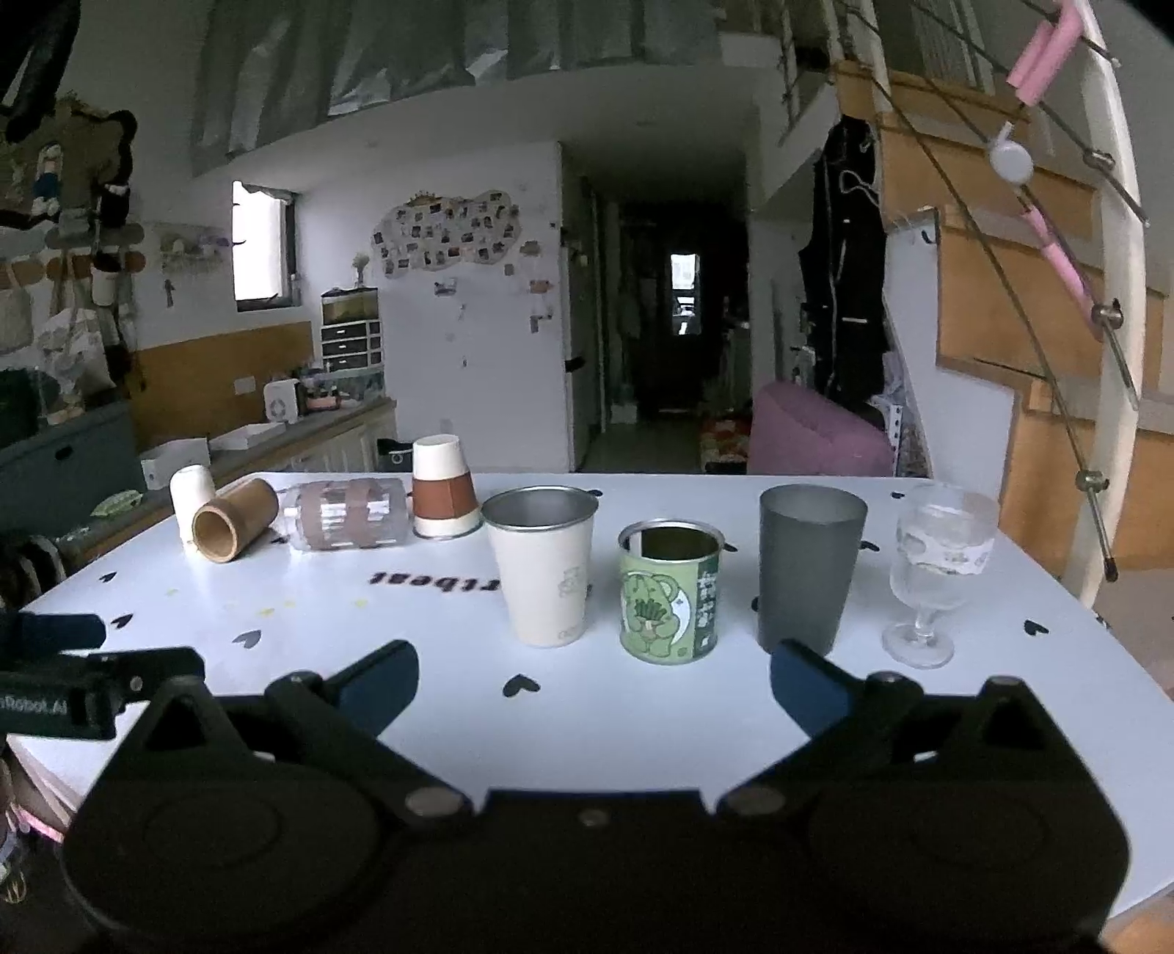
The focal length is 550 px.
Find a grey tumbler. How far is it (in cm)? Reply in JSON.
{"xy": [808, 569], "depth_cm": 32.4}
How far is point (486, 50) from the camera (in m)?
1.47
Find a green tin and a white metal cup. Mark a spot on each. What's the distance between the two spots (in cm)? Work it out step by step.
Green tin: at (670, 591), depth ≈ 34.1 cm
White metal cup: at (544, 566), depth ≈ 35.3 cm
Gap in the image plane ≈ 8.2 cm
Depth gap = 35.3 − 34.1 = 1.2 cm
Distance = √(gap in the image plane² + depth gap²) = √(8.2² + 1.2²) = 8.3 cm
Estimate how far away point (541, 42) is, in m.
1.44
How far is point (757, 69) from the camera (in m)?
1.46
